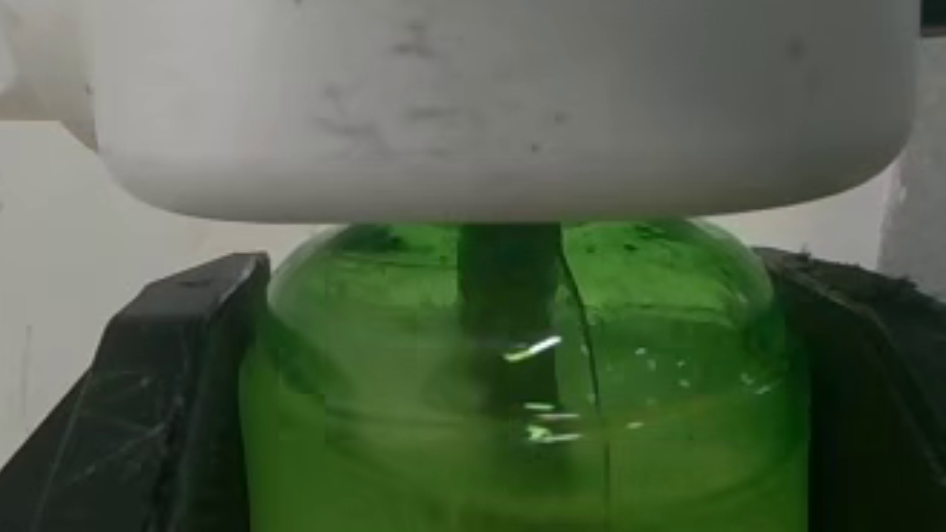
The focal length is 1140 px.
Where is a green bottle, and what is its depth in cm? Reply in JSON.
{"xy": [530, 484], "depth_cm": 6.8}
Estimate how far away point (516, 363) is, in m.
0.070
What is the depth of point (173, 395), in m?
0.072
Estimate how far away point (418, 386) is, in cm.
7.1
